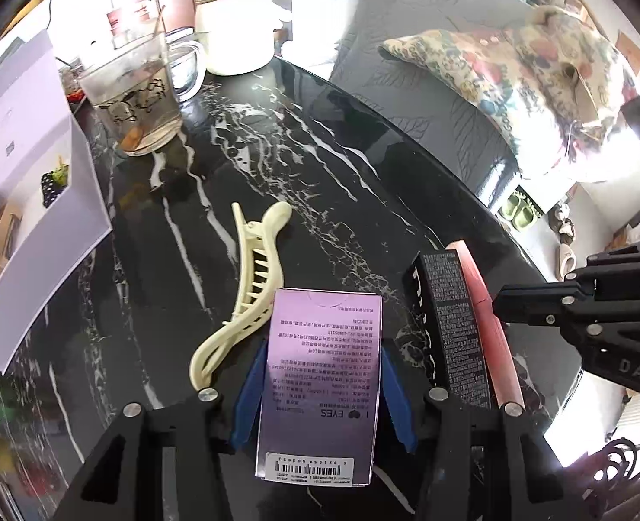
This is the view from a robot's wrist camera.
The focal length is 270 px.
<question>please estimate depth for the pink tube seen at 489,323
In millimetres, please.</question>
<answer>Close to 120 mm.</answer>
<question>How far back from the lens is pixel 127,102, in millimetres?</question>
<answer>That's 145 mm.</answer>
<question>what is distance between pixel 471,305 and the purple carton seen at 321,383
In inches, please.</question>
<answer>They're about 3.4 in apart.</answer>
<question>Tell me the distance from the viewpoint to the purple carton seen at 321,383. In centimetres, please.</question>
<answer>Close to 10.3 cm.</answer>
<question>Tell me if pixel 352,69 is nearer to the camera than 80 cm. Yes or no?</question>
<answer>yes</answer>
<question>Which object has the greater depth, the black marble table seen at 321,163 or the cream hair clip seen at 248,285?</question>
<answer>The black marble table is further away.</answer>
